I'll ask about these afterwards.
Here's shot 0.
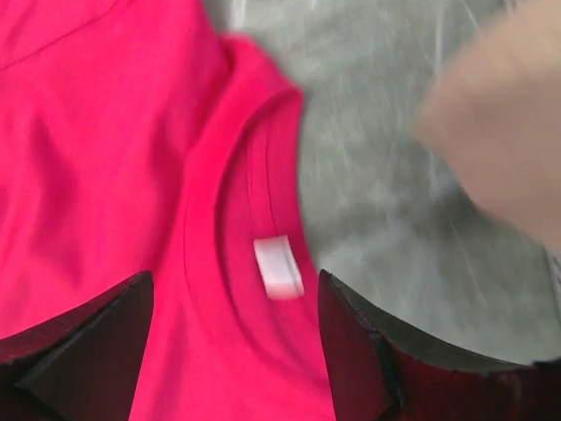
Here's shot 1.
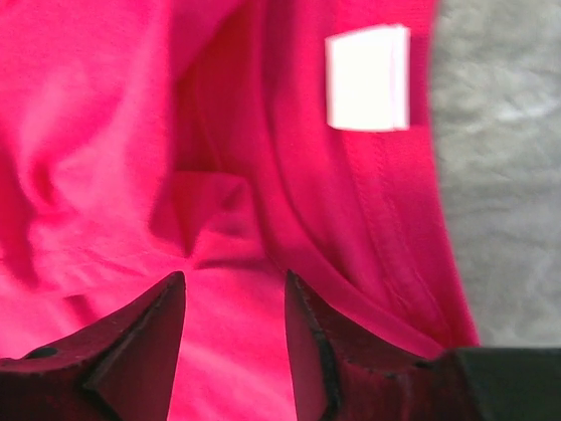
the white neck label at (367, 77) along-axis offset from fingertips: 2.1 centimeters
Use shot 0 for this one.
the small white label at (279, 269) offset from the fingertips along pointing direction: 4.4 centimeters
